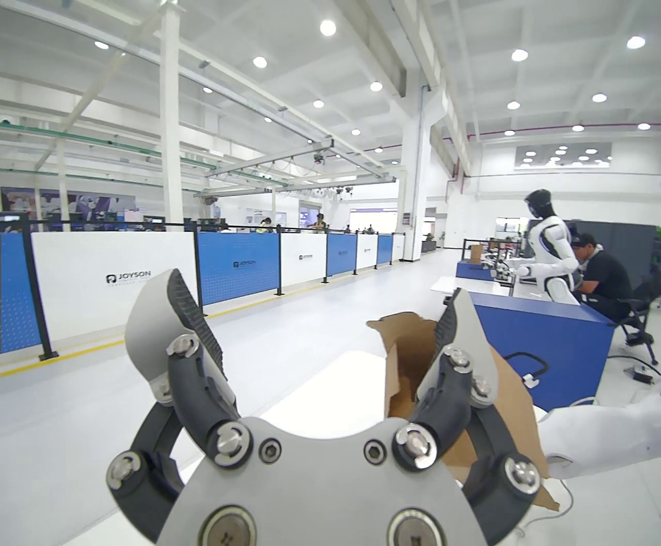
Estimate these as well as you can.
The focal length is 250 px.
### Can you measure the hall seen at (x=330, y=320) to the spot at (x=588, y=199)? Round it.
Approx. 7.7 metres.

### Work out how far the spot at (x=356, y=336) is from the spot at (x=108, y=388). Round it.
Approx. 2.1 metres.

### Of the spot at (x=588, y=199) and the spot at (x=122, y=52), which sits deeper in the scene?
The spot at (x=588, y=199).

### What is the true 3D distance from the spot at (x=542, y=240) to the spot at (x=122, y=52)? Round it.
Approx. 5.0 metres.

### Camera distance of the spot at (x=108, y=388)? Round it.
Approx. 1.6 metres.

### Judging from the image, how far is the spot at (x=553, y=298) from the spot at (x=171, y=156)? Round it.
Approx. 4.0 metres.

### The spot at (x=356, y=336) closer than the spot at (x=553, y=298)? True or false?
False.

